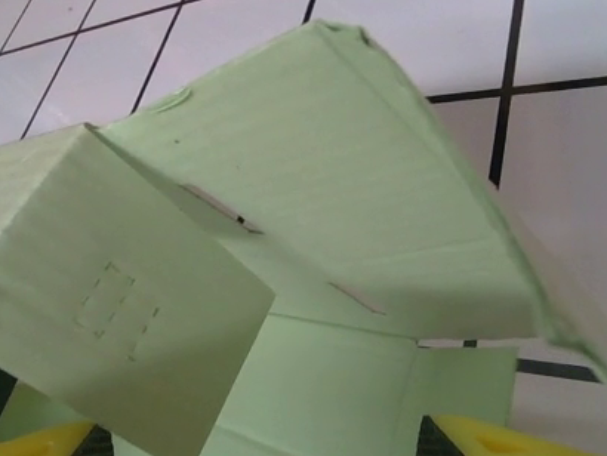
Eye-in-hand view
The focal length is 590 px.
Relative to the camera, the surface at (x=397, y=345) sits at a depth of 18.2 centimetres.
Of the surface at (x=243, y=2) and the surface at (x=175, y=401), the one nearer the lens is the surface at (x=175, y=401).
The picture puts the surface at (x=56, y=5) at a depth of 45.0 centimetres.
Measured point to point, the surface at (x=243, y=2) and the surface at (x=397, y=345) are 22.6 centimetres apart.
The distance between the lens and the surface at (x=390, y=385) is 17.8 centimetres.
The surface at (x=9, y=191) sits 8.4 centimetres from the camera.
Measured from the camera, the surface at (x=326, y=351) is 19.3 centimetres away.
